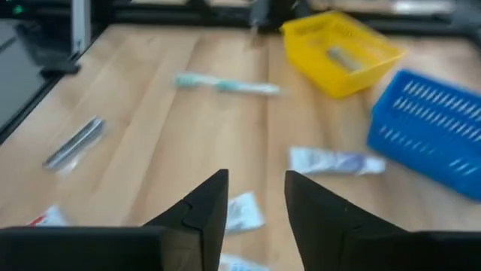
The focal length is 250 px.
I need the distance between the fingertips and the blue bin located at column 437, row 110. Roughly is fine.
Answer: 32 cm
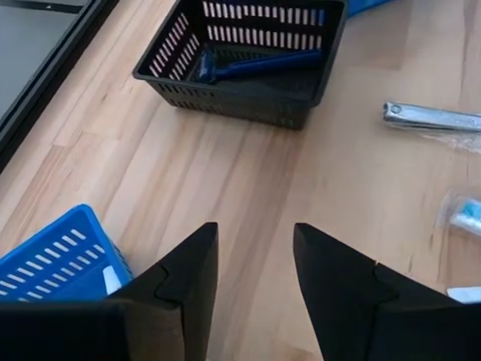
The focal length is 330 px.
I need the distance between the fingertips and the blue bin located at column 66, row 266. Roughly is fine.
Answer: 18 cm
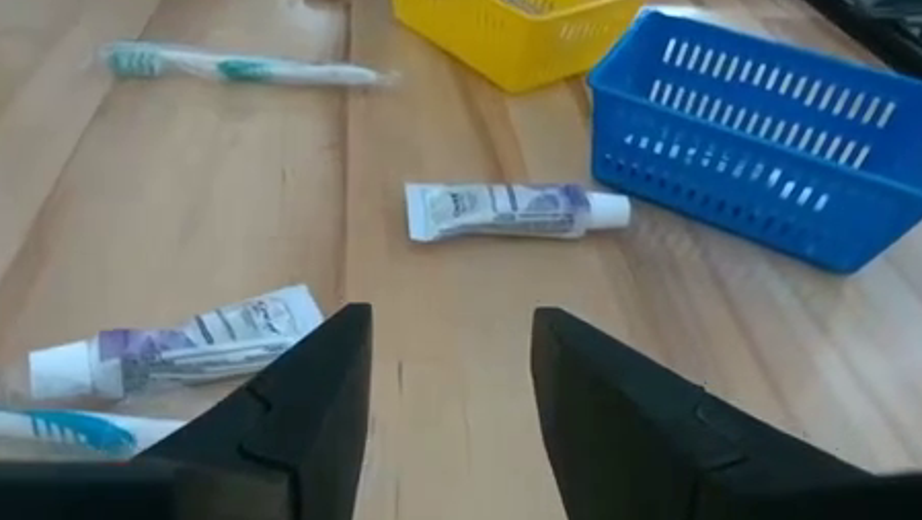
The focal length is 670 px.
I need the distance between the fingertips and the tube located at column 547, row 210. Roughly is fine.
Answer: 19 cm
